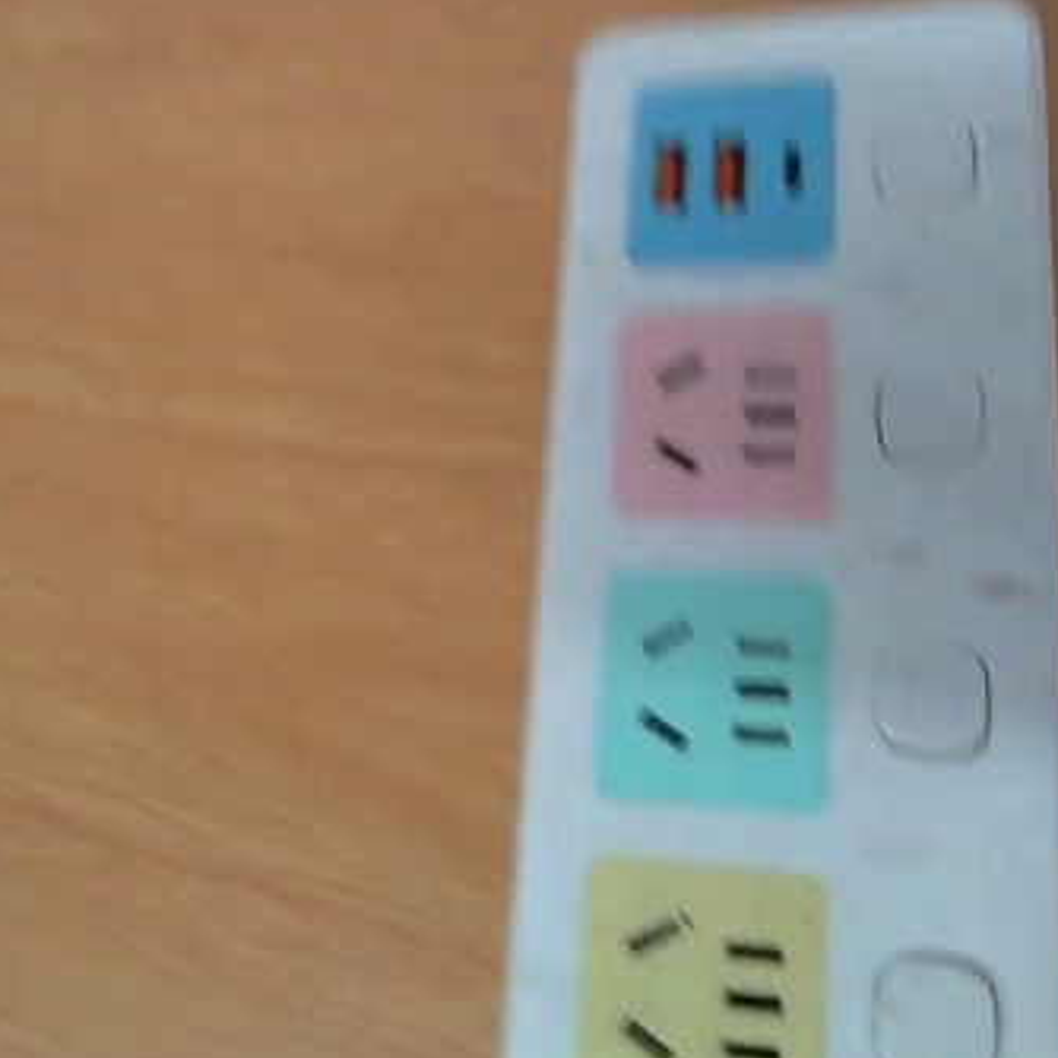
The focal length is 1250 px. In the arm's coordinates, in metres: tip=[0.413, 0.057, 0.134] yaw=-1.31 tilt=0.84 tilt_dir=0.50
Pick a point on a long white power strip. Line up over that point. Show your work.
Long white power strip: pixel (799, 885)
Going straight down, the gripper lands at: (705, 838)
Offset right in the image ≈ 0.013 m
Offset up in the image ≈ -0.007 m
Image right, in the arm's axes = (cos(yaw), sin(yaw)) = (cos(-1.31), sin(-1.31)) = (0.258, -0.966)
Image up, in the arm's axes = (-sin(yaw), cos(yaw)) = (0.966, 0.258)
Move = offset right × image right + offset up × image up = 0.013 × (0.258, -0.966) + (-0.007) × (0.966, 0.258) = (-0.003, -0.014) m
Target = tip + move = (0.413, 0.057) + (-0.003, -0.014) = (0.410, 0.043) m
Distance to move = √((-0.003)² + (-0.014)²) = 0.014 m
Lined up already (within 0.02 m)? 0.014 < 0.02, so yes
